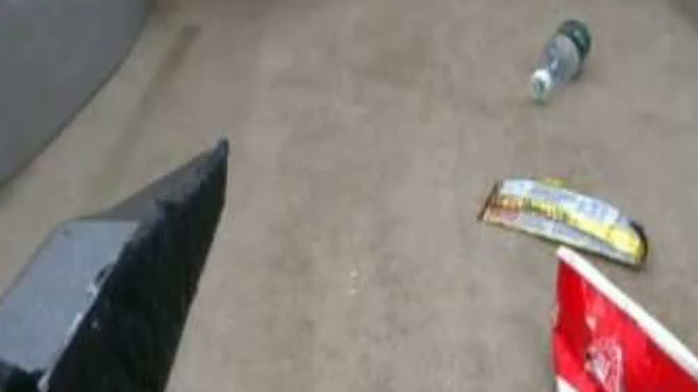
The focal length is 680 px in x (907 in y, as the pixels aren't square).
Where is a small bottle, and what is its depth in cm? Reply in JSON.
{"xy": [570, 45], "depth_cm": 108.9}
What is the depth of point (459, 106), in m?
1.068
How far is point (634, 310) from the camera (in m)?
0.582
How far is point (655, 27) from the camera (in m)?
1.265
